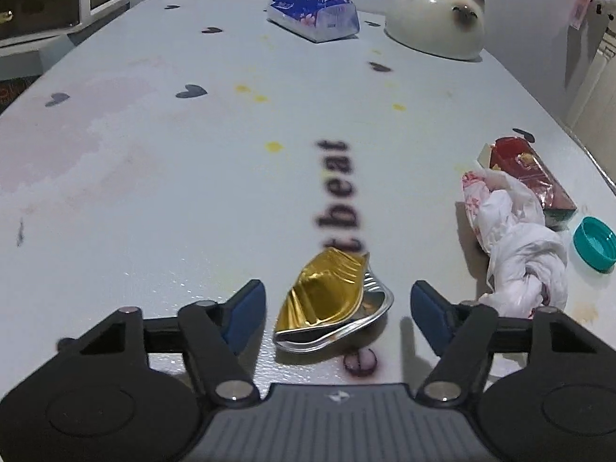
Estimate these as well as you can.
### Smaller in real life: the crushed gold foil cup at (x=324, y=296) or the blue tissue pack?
crushed gold foil cup

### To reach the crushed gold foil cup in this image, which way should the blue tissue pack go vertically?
down

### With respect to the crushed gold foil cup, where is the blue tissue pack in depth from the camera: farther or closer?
farther

